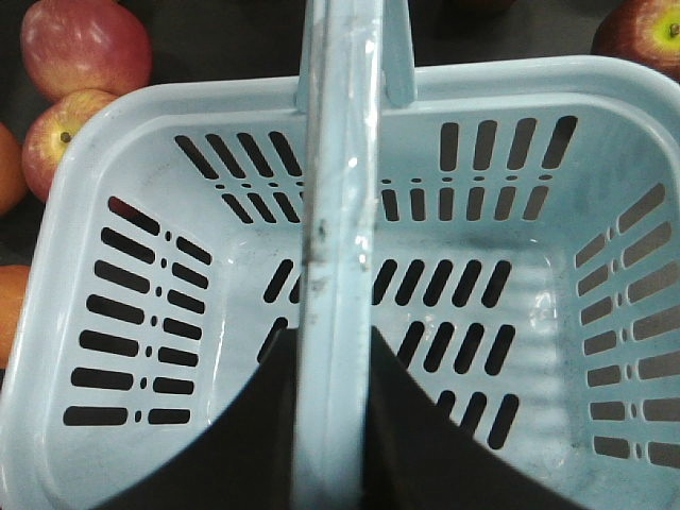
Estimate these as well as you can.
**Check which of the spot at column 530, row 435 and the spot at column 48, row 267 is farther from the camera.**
spot at column 530, row 435

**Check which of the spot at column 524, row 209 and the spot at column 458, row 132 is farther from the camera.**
spot at column 524, row 209

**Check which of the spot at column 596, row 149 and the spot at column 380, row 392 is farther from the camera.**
spot at column 596, row 149

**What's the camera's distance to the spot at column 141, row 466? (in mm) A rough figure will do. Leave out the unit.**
265

